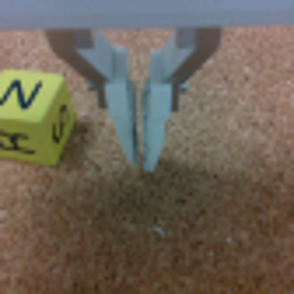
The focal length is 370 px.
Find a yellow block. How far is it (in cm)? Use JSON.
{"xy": [36, 117], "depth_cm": 17.2}
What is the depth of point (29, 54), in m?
0.26
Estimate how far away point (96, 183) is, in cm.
18.8
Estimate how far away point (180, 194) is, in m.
0.18
